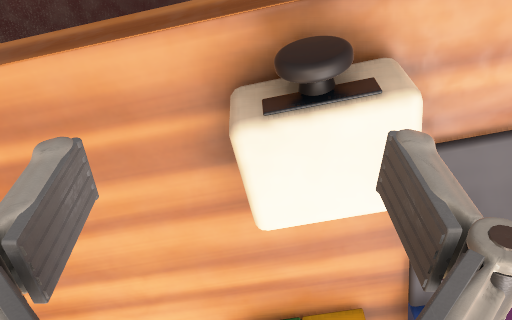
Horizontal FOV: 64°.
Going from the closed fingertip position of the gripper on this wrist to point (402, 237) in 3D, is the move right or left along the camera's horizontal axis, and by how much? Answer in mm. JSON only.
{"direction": "right", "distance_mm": 49}

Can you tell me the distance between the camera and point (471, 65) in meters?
0.24

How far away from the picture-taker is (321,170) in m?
0.22

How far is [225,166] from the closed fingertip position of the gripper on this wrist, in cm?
14.6

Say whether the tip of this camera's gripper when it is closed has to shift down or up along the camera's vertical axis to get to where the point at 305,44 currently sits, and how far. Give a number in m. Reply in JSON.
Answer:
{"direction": "up", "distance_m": 0.060}

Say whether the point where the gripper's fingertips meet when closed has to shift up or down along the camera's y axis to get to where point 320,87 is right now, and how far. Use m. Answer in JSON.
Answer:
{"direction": "up", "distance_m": 0.038}

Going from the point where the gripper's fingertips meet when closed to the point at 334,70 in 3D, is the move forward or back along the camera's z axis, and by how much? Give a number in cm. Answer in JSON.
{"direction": "forward", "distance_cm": 5.5}

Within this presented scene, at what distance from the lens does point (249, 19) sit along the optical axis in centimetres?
22.3

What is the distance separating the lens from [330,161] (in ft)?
0.71

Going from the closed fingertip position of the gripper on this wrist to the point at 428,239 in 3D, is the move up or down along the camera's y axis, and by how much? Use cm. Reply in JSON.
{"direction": "down", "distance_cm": 1.9}

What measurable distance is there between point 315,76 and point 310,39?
0.109 feet

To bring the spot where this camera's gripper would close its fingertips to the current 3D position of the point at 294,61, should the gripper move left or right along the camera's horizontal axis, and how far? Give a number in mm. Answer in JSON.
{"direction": "right", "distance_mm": 25}

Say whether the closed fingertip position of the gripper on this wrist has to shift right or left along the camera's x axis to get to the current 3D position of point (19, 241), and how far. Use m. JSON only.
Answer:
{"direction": "left", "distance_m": 0.048}

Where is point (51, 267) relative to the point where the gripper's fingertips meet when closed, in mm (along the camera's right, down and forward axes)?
(-48, 28, -28)

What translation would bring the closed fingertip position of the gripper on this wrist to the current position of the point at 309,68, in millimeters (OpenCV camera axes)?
(31, -44, 54)

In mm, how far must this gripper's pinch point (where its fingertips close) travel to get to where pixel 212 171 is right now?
150

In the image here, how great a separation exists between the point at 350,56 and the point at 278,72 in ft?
0.12

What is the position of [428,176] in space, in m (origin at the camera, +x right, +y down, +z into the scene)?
(0.046, 0.004, 0.110)

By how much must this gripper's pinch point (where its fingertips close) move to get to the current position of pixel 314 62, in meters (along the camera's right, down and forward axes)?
(0.034, -0.047, 0.055)

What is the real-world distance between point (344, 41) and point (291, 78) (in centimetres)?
3.4
